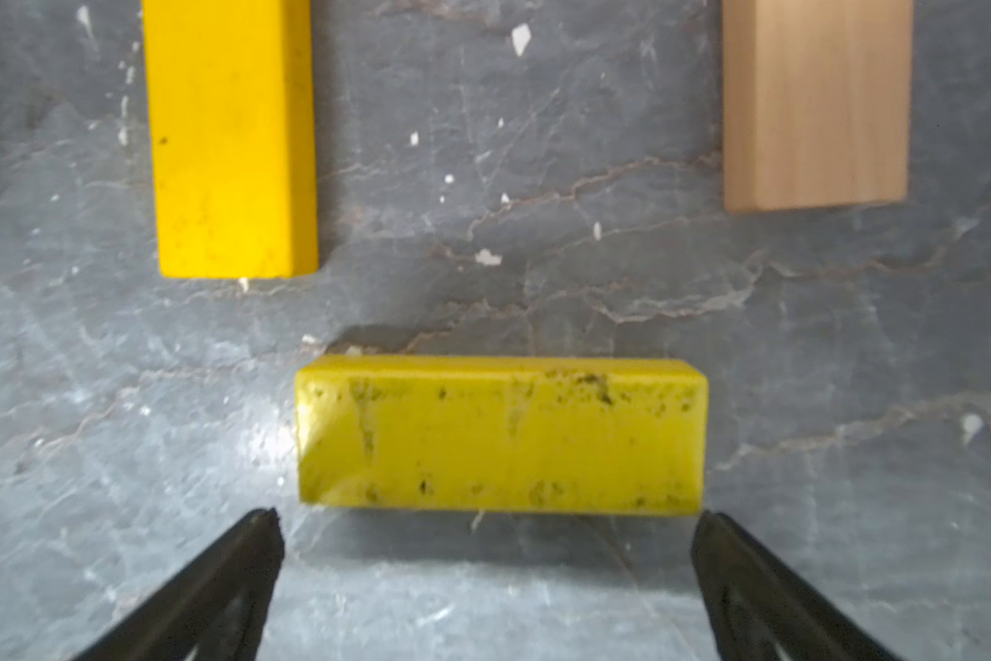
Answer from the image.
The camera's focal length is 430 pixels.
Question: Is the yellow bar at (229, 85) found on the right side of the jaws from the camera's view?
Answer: nope

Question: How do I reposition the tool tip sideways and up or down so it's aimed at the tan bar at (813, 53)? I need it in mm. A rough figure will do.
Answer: right 62, up 88

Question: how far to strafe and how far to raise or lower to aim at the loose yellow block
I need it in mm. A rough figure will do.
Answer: right 1, up 21

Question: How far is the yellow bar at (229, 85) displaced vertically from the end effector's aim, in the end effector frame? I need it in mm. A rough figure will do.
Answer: up 82

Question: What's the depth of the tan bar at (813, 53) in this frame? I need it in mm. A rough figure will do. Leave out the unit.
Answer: 85

